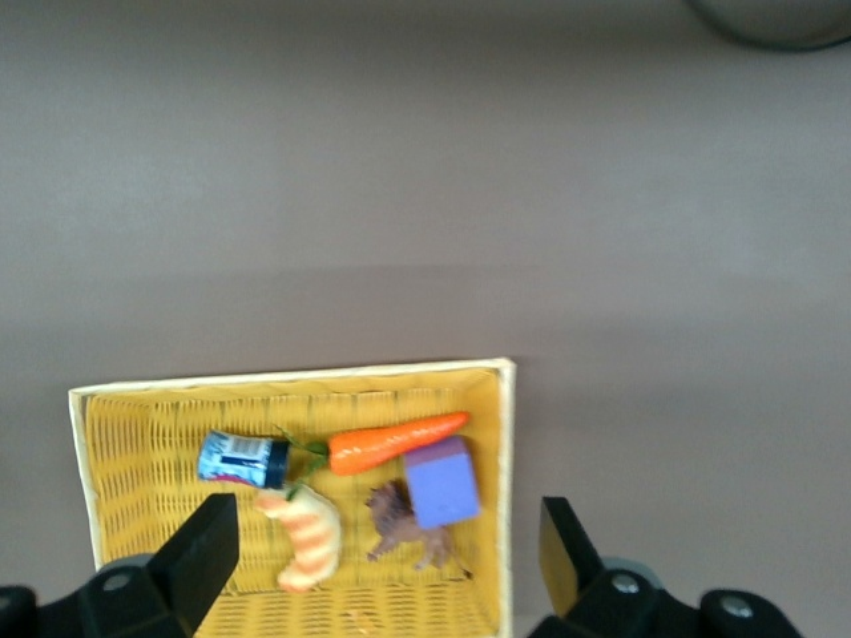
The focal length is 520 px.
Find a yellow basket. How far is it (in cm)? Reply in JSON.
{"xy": [140, 432], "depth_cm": 50.3}
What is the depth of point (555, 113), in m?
0.500
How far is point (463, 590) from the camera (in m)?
0.543
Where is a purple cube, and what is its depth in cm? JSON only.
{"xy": [439, 468], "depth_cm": 47.9}
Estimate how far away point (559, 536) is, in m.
0.125
